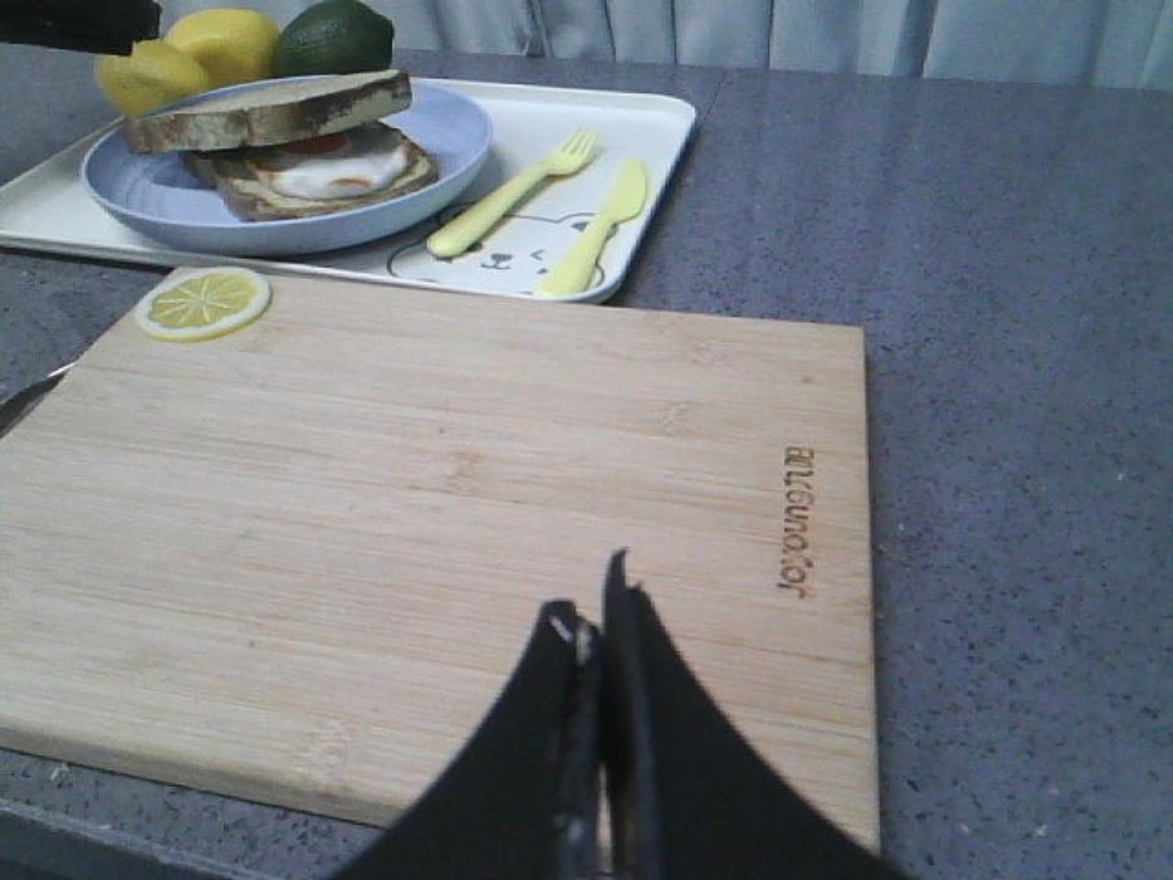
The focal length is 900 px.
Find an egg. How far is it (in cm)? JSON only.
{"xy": [352, 164], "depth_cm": 47.0}
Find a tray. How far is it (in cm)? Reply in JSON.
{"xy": [50, 215], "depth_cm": 52.2}
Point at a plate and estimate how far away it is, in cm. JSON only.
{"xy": [143, 191], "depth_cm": 51.0}
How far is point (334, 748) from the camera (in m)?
0.24
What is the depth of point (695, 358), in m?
0.37
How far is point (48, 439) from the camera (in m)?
0.34
